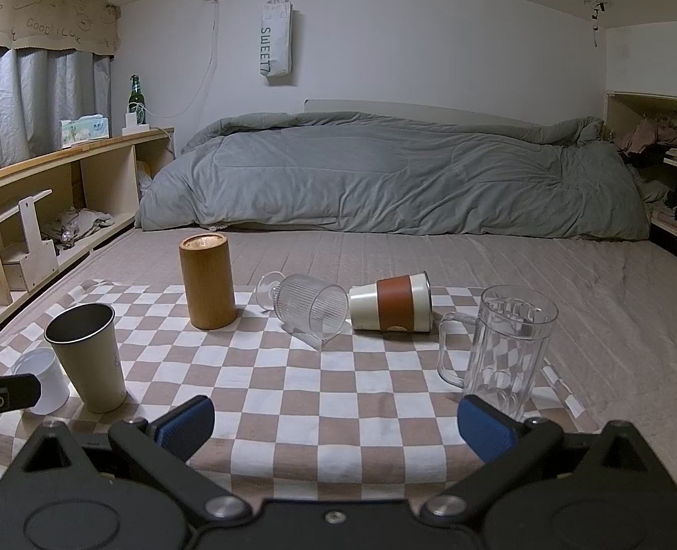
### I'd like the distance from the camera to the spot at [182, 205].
Roughly 108 cm.

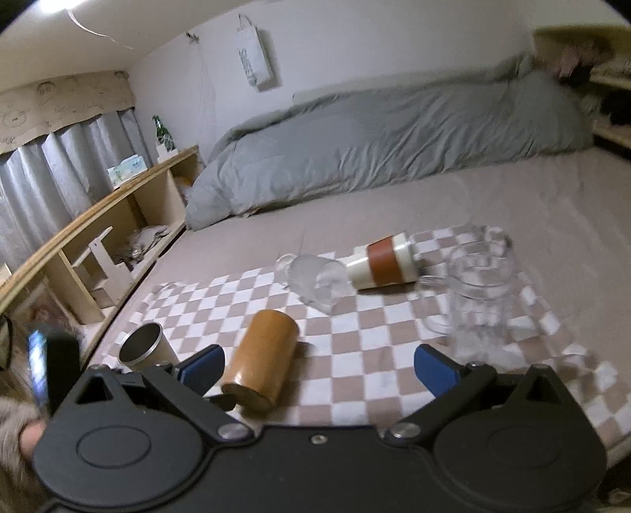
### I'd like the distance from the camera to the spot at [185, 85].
Roughly 115 cm.

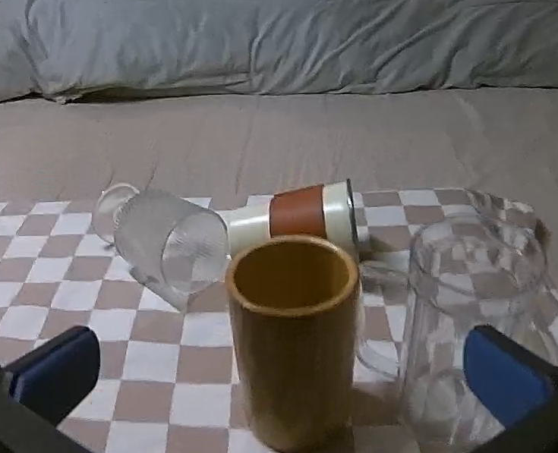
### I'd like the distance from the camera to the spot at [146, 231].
Roughly 44 cm.

